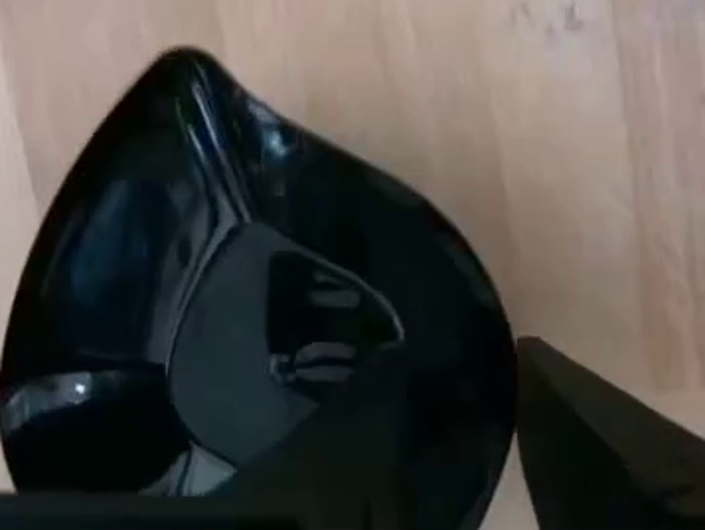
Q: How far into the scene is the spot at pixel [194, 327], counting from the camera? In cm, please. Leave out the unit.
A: 10.7
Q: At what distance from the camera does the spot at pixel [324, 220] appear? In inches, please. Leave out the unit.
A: 4.0
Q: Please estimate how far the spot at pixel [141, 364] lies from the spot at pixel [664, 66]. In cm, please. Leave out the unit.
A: 10.0
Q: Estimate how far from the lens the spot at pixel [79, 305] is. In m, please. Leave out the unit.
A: 0.110
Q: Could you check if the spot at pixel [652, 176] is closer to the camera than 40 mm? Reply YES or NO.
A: NO
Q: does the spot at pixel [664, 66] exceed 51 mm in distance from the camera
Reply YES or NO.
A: YES
